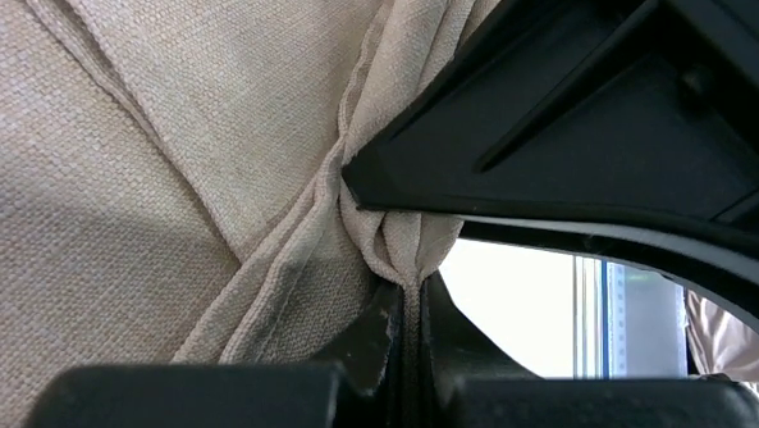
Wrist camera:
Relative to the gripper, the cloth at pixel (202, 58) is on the left.
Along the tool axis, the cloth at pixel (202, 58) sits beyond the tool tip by 1.2 cm.
